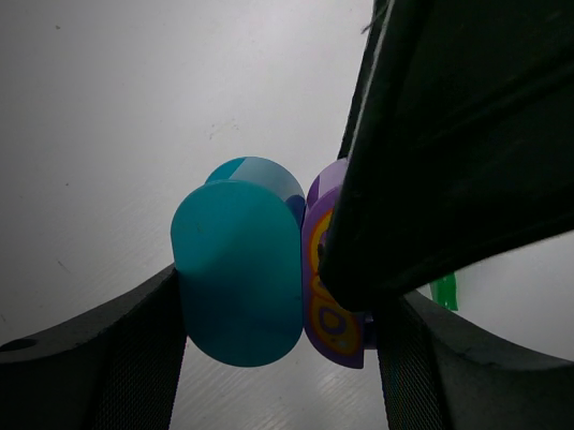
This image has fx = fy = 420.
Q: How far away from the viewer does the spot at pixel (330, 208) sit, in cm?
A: 11.5 cm
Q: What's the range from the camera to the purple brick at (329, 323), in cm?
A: 12.3 cm
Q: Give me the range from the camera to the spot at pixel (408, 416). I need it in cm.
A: 9.5 cm
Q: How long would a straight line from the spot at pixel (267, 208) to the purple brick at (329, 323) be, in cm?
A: 3.9 cm
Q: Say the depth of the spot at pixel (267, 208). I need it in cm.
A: 11.8 cm
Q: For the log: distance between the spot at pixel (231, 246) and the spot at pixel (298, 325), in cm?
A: 3.2 cm
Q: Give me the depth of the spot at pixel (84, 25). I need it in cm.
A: 37.2 cm
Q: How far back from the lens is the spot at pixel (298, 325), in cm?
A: 12.7 cm
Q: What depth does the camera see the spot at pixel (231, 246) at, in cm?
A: 12.2 cm
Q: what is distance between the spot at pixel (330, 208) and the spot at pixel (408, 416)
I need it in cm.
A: 5.5 cm
